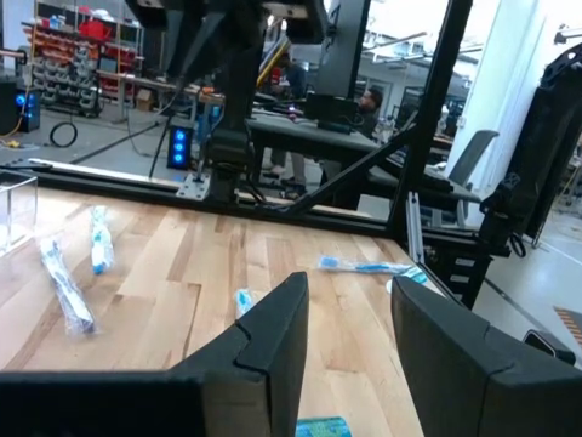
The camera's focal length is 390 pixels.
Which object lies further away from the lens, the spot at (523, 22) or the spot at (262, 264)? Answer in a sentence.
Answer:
I think the spot at (523, 22).
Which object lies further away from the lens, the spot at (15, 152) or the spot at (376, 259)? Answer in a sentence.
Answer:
I think the spot at (15, 152).
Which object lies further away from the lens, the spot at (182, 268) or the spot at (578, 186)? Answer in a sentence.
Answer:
I think the spot at (578, 186).
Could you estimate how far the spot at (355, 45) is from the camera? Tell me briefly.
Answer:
Roughly 1021 mm.
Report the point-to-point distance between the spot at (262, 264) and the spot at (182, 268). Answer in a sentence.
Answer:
My estimate is 93 mm.
